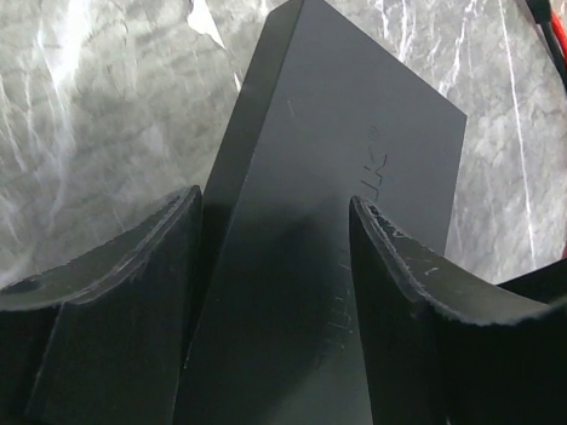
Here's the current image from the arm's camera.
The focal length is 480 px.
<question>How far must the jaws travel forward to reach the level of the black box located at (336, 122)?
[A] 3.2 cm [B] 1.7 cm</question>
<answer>[A]</answer>
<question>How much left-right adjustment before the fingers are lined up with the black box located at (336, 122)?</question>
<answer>Right 1.9 cm</answer>
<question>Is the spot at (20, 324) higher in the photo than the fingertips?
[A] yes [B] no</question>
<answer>[B]</answer>
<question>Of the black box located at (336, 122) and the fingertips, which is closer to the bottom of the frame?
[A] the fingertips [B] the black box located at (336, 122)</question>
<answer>[A]</answer>
